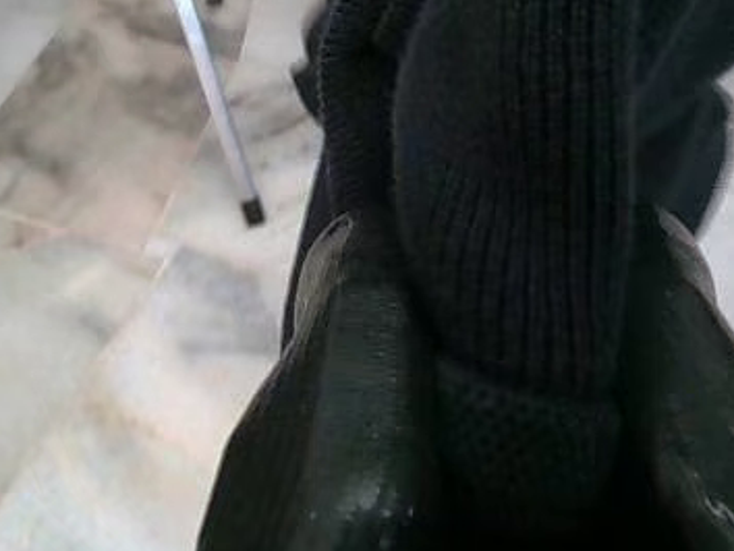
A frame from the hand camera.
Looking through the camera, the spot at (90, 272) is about 1012 millimeters away.
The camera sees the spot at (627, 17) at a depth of 60 millimeters.
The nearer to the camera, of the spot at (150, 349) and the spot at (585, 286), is the spot at (585, 286).
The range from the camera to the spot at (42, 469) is 893 millimeters.
